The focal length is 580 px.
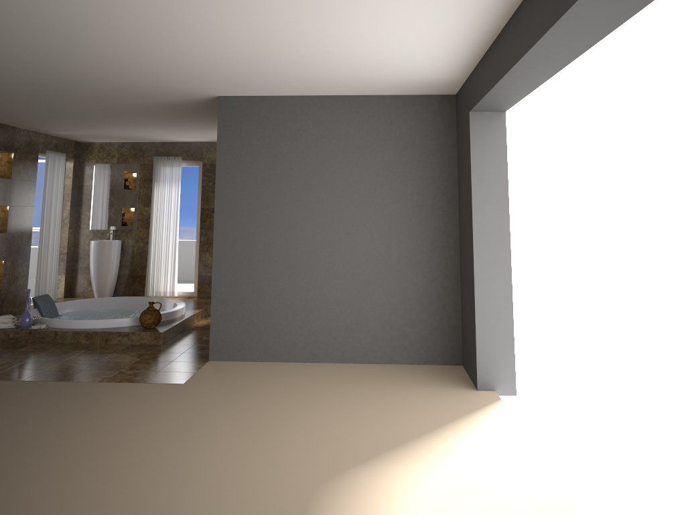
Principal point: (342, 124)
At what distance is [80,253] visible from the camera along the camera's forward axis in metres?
9.40

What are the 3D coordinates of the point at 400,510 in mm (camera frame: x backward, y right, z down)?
(-2696, 270, 1798)

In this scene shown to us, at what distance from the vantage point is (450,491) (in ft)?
9.45

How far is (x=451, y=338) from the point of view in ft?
17.3

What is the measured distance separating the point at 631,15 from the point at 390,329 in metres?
3.79

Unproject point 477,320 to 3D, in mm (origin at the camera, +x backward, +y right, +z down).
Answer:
(-4585, 1064, 1556)

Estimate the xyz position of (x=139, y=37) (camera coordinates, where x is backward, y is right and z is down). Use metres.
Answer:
(-3.82, -1.34, -0.57)

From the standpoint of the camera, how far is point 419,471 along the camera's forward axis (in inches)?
122

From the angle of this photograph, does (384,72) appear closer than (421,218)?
Yes

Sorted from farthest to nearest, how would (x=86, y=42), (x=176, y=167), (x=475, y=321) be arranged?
(x=176, y=167) → (x=475, y=321) → (x=86, y=42)

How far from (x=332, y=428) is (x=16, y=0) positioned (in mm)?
3178

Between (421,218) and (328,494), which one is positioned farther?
(421,218)

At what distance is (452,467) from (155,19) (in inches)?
120

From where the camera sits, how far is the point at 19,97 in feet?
19.2

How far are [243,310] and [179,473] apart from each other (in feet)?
7.70

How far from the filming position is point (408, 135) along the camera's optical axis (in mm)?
5580

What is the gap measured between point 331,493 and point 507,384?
2.12m

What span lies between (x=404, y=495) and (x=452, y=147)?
323 cm

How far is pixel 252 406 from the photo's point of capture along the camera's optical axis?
4.12 m

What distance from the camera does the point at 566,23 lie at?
2.56 m

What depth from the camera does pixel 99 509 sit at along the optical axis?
8.85 feet

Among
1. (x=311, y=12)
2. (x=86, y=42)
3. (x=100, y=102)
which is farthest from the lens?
(x=100, y=102)

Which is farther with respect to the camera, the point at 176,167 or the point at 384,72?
the point at 176,167
